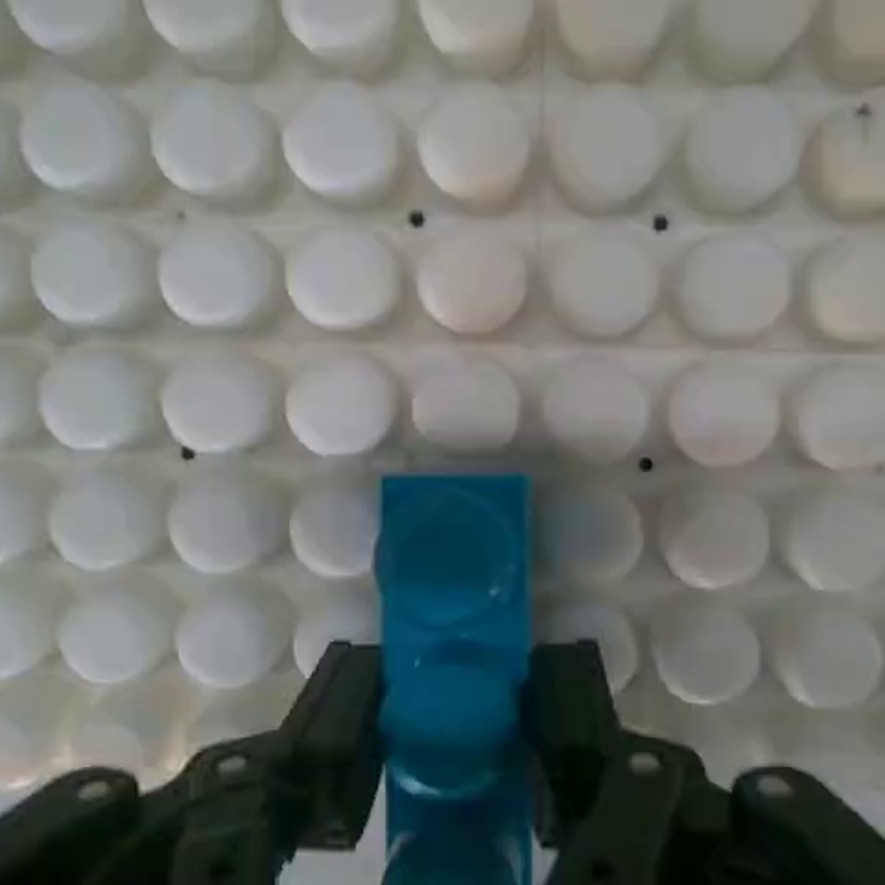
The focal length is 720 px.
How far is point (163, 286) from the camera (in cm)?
17.2
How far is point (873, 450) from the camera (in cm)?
17.3
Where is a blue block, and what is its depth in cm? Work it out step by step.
Pixel: (452, 572)
Edge pixels: (382, 679), (526, 679)
Size in the image = 526 - 382 = 144 px
Actual size ~ 2.6 cm
Distance = focal length * actual size / size in the image = 720 * 2.6 / 144 = 13.0 cm
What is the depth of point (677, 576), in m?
0.183
